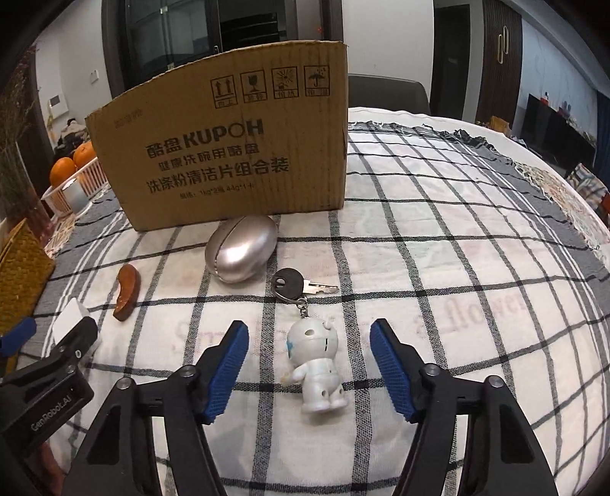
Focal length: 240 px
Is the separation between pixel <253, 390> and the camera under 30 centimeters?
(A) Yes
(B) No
(A)
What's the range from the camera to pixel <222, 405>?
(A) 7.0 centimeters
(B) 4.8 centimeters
(A)
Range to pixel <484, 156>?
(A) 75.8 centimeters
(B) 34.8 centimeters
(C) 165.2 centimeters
(B)
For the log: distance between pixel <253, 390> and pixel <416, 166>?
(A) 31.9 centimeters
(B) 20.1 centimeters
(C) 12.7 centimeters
(A)
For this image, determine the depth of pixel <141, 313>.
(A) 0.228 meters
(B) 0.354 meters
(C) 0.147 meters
(C)
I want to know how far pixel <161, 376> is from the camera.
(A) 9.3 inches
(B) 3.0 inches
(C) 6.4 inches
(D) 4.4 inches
(D)
